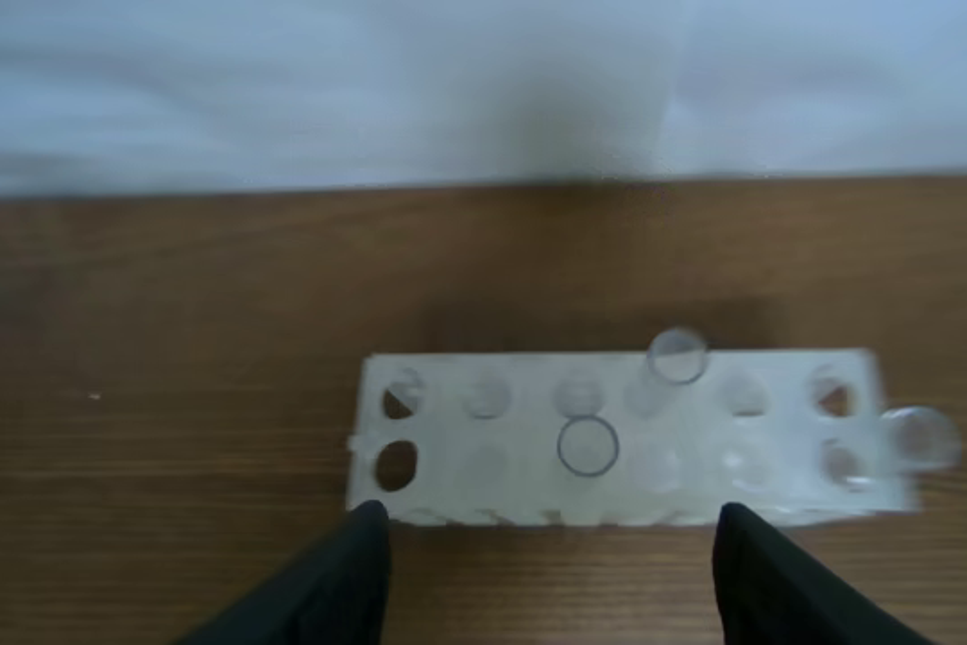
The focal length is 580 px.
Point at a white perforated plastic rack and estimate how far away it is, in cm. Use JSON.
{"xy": [613, 475], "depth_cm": 19.5}
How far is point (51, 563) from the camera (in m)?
0.275
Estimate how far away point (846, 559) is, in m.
0.261
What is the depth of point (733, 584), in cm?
8.4
